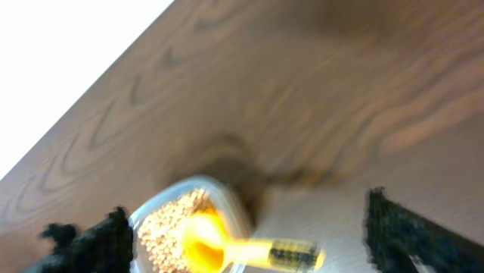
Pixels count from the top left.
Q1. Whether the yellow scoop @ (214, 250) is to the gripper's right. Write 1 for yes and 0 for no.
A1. 0

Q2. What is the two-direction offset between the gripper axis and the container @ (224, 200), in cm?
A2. Aligning the claw with the container @ (224, 200) in the tool frame takes 1.7 cm to the left and 9.9 cm down.

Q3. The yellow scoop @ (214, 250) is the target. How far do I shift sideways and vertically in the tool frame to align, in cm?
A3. Go 2.9 cm to the left and 16.0 cm down.

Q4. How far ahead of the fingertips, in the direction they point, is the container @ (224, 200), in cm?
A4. Approx. 13.5 cm.

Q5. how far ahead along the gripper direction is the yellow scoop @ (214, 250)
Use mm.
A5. 124 mm more.

